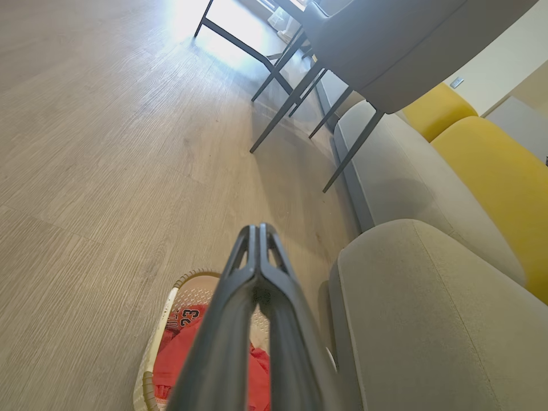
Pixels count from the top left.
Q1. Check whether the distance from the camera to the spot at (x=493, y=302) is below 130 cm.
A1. yes

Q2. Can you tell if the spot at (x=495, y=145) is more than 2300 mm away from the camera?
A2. no

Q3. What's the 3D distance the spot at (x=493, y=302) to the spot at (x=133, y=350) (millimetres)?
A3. 671 mm

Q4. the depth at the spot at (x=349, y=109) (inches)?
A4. 71.5 in

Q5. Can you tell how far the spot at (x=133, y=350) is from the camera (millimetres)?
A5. 465 mm

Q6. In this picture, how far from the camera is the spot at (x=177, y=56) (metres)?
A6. 1.297 m

